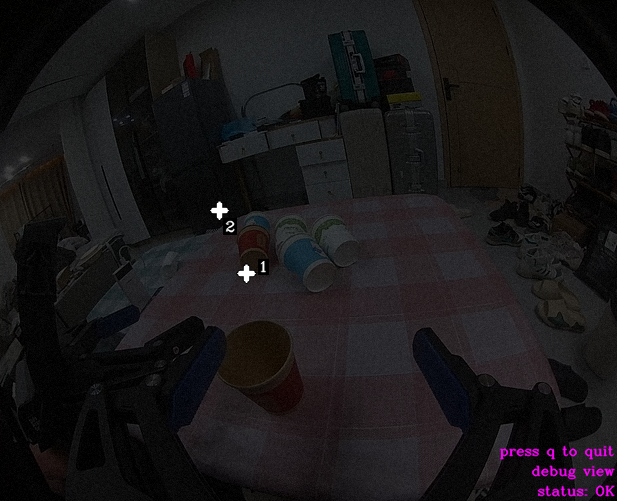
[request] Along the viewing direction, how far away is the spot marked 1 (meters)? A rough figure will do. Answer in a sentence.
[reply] I'd say 0.5 m.
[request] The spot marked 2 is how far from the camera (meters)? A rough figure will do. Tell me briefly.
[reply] Close to 1.9 m.
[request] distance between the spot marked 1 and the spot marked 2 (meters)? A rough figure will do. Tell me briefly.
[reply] ~1.7 m
